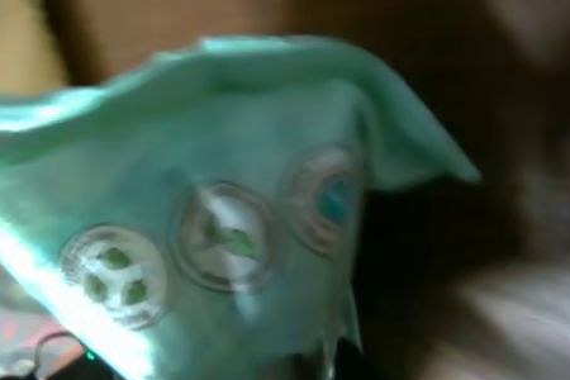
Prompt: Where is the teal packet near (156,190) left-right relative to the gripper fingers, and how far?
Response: Left by 0.6 inches.

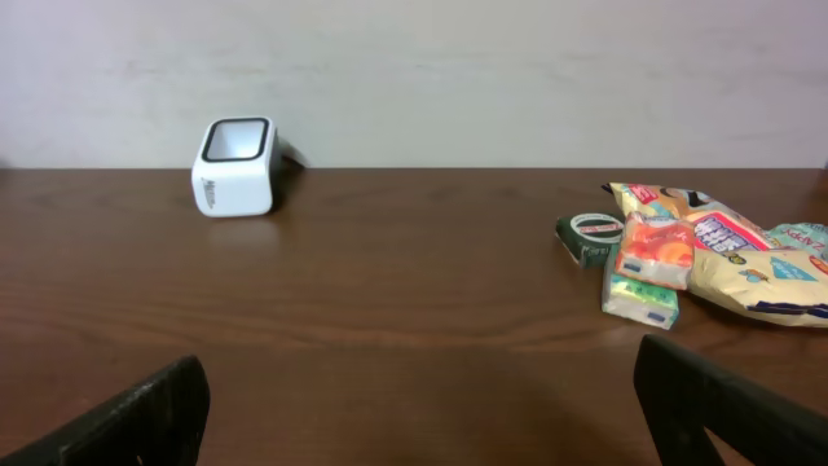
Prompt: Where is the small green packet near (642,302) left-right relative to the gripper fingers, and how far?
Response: Right by 7.2 inches.

